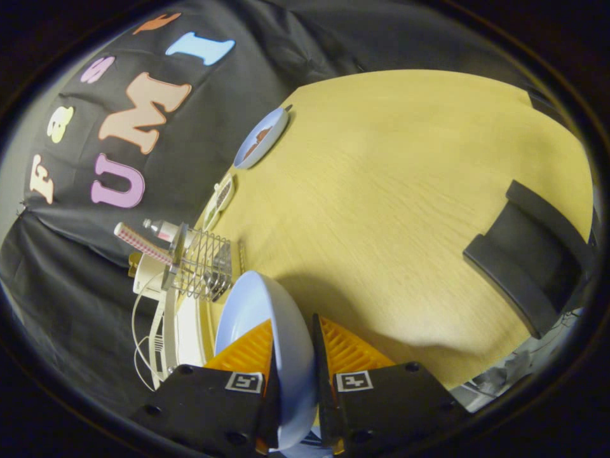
The camera sees the spot at pixel (x=278, y=166) at a depth of 13.0 inches.
The actual distance between the spot at pixel (x=202, y=191) and the spot at pixel (x=250, y=360) is close to 36.7 inches.
The distance from the camera to the spot at pixel (x=250, y=360) is 3.1 inches.
From where the picture was taken, the spot at pixel (x=433, y=280) is about 4.2 inches away.
From the lens, the spot at pixel (x=178, y=124) is about 23.6 inches away.
The range offset of the spot at pixel (x=398, y=317) beyond the spot at pixel (x=453, y=338) is 1.3 inches.
The distance from the camera to the spot at pixel (x=202, y=191) comes out to 33.7 inches.
